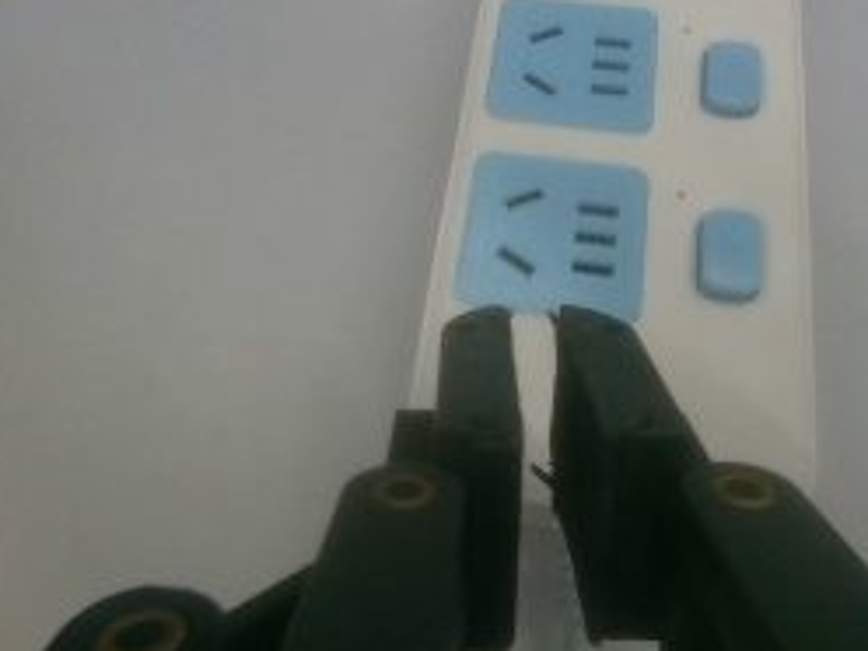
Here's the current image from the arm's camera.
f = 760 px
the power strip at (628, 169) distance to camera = 15.2 cm
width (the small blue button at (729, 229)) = 1.2 cm
